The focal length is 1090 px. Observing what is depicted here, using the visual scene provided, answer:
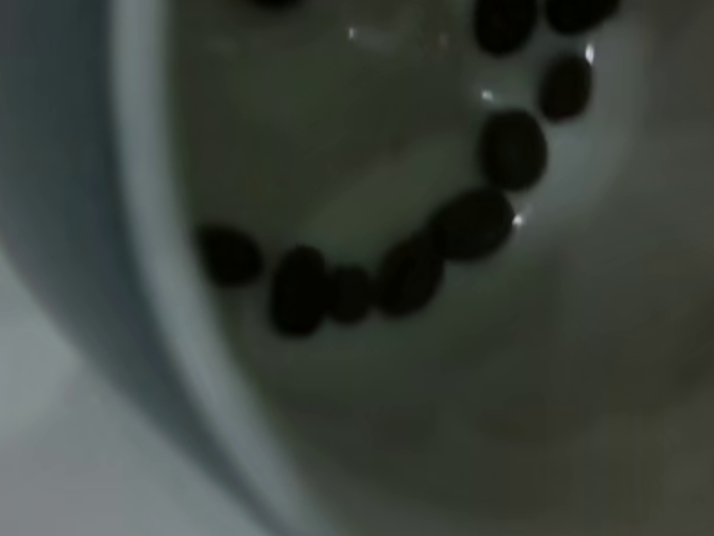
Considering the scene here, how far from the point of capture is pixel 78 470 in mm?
148

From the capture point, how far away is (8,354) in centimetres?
14.1

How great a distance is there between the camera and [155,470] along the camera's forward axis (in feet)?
0.50

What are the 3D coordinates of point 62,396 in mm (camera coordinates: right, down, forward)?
(-39, 17, 145)

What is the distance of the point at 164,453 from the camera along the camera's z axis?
0.499 feet

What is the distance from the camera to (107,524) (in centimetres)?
15.2

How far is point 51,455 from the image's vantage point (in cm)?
14.6

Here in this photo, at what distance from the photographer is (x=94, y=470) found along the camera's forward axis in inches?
5.86

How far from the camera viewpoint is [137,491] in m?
0.15

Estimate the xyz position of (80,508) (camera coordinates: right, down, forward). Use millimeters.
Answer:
(-38, 33, 149)

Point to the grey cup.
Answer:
(45, 98)
